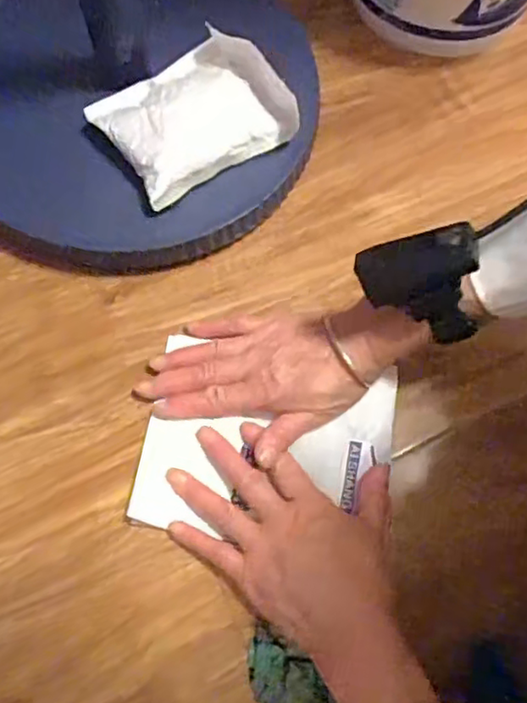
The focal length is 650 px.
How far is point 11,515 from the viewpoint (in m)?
0.444

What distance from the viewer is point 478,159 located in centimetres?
54.0

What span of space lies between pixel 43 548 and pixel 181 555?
0.093 m

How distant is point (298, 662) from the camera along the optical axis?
0.407 m

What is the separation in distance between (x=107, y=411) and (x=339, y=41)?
38.2 cm

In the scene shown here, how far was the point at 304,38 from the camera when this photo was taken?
1.869 feet

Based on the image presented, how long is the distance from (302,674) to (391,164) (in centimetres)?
39.6

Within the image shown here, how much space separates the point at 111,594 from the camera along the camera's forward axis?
0.425m

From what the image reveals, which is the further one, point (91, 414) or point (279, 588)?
point (91, 414)

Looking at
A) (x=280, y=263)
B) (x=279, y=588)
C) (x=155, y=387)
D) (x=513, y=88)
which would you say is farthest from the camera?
(x=513, y=88)

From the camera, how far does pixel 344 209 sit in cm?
52.6

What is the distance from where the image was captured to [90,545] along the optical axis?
17.11 inches

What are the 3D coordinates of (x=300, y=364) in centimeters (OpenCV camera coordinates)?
(2.6, 0.9, 44.2)

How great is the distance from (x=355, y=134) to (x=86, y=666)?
455 mm

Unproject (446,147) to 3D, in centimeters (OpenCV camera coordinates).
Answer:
(15.7, -17.4, 55.0)

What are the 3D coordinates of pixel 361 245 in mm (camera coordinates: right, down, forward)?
(80, -86, 522)

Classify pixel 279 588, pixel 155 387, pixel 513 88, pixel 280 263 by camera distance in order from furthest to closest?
pixel 513 88
pixel 280 263
pixel 155 387
pixel 279 588

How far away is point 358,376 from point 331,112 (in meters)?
0.261

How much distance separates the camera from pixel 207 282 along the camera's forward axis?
50.4 centimetres

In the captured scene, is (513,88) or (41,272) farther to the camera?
(513,88)

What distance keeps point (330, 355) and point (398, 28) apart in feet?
1.080

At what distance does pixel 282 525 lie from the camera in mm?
424

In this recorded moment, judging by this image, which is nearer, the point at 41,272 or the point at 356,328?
the point at 356,328
